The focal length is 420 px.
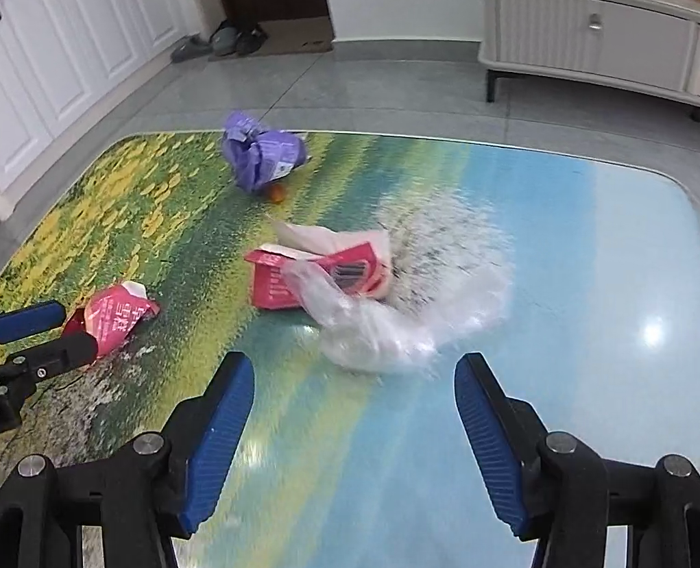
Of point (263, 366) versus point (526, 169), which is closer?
point (263, 366)

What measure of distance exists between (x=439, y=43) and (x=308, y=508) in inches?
60.50

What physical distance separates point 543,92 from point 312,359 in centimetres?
129.4

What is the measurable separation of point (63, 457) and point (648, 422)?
31.5cm

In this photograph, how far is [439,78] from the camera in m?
1.288

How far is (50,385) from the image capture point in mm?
230

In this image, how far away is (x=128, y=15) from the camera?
163.2 centimetres

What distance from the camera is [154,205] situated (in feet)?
1.070

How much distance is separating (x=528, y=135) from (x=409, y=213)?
37.51 inches

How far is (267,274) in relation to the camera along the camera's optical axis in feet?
0.754

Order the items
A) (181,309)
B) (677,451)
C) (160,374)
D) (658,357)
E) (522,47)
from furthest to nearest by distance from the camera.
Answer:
(522,47), (181,309), (160,374), (658,357), (677,451)

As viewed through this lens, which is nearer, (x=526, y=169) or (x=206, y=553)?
(x=206, y=553)

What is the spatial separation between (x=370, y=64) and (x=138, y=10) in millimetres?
1360

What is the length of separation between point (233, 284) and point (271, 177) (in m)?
0.081

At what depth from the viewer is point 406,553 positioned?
14.7 centimetres

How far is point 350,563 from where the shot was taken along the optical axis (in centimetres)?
14.8

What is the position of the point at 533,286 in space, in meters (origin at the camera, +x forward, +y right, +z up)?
(0.212, 0.098, -0.003)

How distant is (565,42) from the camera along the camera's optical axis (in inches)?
35.41

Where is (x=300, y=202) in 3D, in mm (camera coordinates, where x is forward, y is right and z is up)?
(289, -34, 56)

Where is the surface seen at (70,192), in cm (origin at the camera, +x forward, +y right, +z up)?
(38.5, -31.1, 9.5)

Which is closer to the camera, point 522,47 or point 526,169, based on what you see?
point 526,169

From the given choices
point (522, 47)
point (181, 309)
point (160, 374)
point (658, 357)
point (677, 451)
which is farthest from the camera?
point (522, 47)

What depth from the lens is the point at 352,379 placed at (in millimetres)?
202
